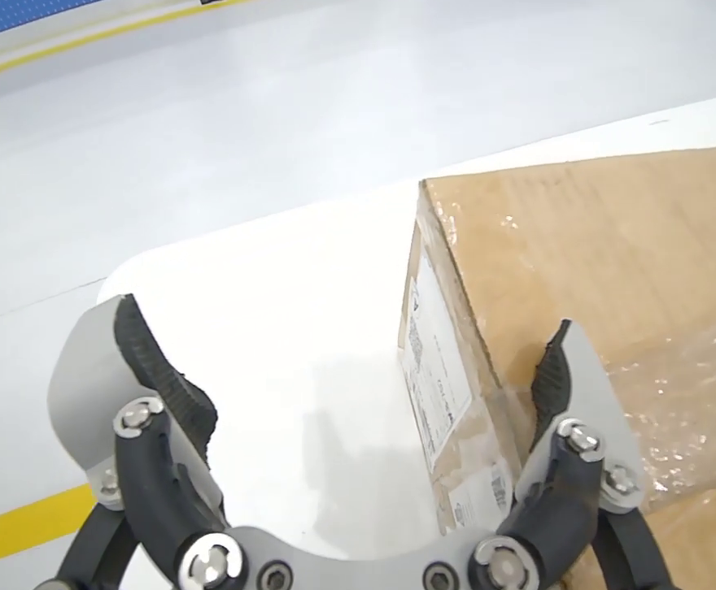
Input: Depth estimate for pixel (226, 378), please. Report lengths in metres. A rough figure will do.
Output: 0.29 m
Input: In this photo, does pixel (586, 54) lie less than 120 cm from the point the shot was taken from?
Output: No
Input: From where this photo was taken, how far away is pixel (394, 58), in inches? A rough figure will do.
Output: 69 in
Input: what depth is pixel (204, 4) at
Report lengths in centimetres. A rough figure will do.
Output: 217 cm
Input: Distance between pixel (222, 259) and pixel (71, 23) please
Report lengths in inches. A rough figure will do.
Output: 108 in
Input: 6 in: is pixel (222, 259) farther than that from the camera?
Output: Yes
